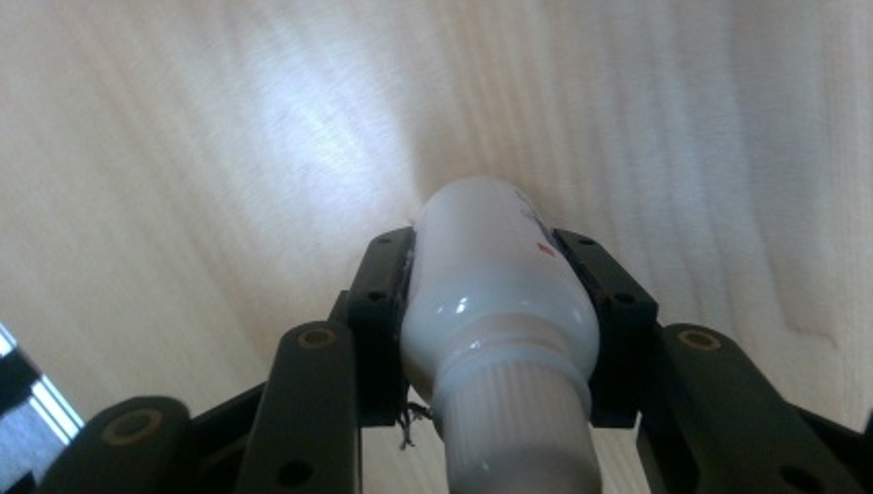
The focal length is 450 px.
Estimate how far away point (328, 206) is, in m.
0.13
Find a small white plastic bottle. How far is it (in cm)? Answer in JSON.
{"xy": [495, 299], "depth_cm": 6.9}
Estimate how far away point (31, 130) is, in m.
0.12
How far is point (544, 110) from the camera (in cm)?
11.7
